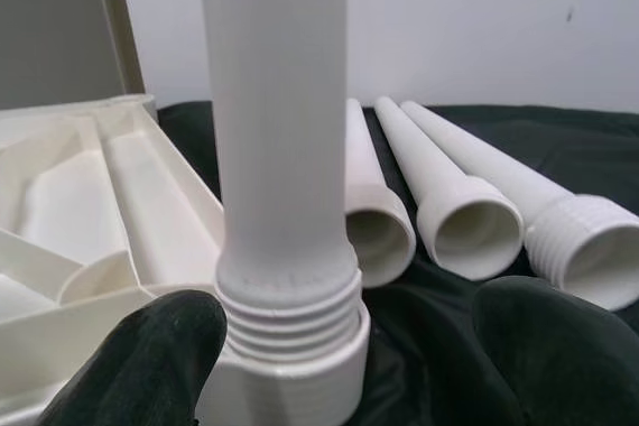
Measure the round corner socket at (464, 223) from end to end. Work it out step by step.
Actual span ≈ 5.9 cm
Endpoints: (432, 192), (507, 266)
Span in the image = √((507 − 432)² + (266 − 192)²) = 105 px
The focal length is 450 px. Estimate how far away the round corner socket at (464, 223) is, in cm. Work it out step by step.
Distance from the camera = focal length × actual span ÷ span in the image = 450 × 5.9 ÷ 105 = 25.3 cm
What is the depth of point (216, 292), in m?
0.152
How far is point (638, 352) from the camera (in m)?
0.065
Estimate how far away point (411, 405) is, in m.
0.175
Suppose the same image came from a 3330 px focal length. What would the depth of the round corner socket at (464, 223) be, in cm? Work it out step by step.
Distance from the camera = focal length × actual span ÷ span in the image = 3330 × 5.9 ÷ 105 = 187.1 cm
